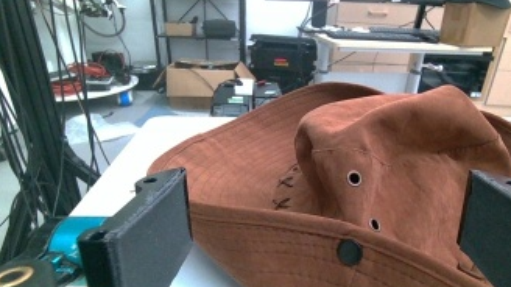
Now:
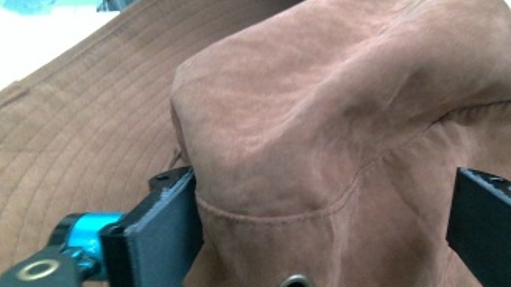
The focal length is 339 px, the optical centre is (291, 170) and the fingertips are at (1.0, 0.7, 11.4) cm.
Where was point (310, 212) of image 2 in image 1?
[363, 150]
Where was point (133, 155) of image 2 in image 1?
[254, 180]
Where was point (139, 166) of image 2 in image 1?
[257, 186]
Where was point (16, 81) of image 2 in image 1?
[200, 133]
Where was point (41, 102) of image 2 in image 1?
[209, 145]
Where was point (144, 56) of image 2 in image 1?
[264, 133]
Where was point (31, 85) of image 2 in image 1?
[206, 136]
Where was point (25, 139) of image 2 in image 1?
[201, 160]
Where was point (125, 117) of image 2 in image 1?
[250, 162]
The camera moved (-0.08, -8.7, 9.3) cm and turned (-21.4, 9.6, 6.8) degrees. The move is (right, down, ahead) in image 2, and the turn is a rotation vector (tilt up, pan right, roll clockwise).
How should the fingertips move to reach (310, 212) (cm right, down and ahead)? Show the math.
Match in image 1: (363, 150)
Lens distortion: small
With the camera's turn undone = (363, 150) rotated by (21.4, -9.6, -6.8) degrees = (298, 10)
Shift in y = 10 - 212 = -202 px
Pixels from centre = 10 - 170 = -160 px
Depth = (focal length * move down - pixels from centre * move ahead) / shift = (339 * (-8.7) - (-160) * 9.3) / (-202) = (-2949.3 - (-1488)) / (-202) = -1461.3 / (-202) = 7.2 cm
Right of the camera = (x - centre x) * depth / focal length = (310 - 291) * 7.2 / 339 = 0.4 cm
Down from the camera = (y - centre y) * depth / focal length = (212 - 170) * 7.2 / 339 = 0.9 cm
Offset = (right, down, depth) - fingertips = (0.4, 0.9, 7.2) - (1.0, 0.7, 11.4) = (-0.6, 0.2, -4.2) cm
Between the fingers? maybe
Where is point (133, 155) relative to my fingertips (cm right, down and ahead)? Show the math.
Match in image 1: (254, 180)
Lens distortion: small
With the camera's turn undone = (254, 180) rotated by (21.4, -9.6, -6.8) degrees = (184, 55)
Shift in y = 55 - 155 = -100 px
Pixels from centre = 55 - 170 = -115 px
Depth = (focal length * move down - pixels from centre * move ahead) / shift = (339 * (-8.7) - (-115) * 9.3) / (-100) = (-2949.3 - (-1069.5)) / (-100) = -1879.8 / (-100) = 18.8 cm
Right of the camera = (x - centre x) * depth / focal length = (133 - 291) * 18.8 / 339 = -8.8 cm
Down from the camera = (y - centre y) * depth / focal length = (155 - 170) * 18.8 / 339 = -0.8 cm
Offset = (right, down, depth) - fingertips = (-8.8, -0.8, 18.8) - (1.0, 0.7, 11.4) = (-9.8, -1.5, 7.4) cm
Between the fingers? no
